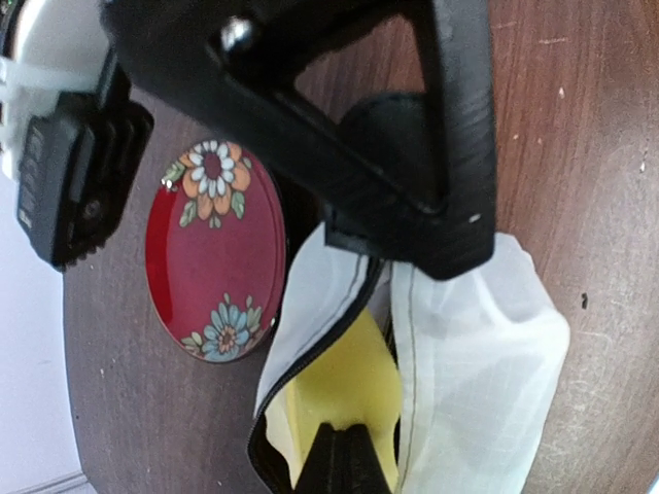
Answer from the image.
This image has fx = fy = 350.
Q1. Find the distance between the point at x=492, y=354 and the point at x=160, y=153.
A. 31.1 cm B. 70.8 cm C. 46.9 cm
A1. A

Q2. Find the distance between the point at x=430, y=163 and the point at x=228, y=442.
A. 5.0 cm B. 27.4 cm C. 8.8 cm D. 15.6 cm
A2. B

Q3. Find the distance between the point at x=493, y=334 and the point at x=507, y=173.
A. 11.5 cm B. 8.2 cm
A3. B

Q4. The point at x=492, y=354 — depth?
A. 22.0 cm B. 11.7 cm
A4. B

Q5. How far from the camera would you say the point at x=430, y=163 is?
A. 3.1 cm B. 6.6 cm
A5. B

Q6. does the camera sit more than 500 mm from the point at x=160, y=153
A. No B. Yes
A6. A

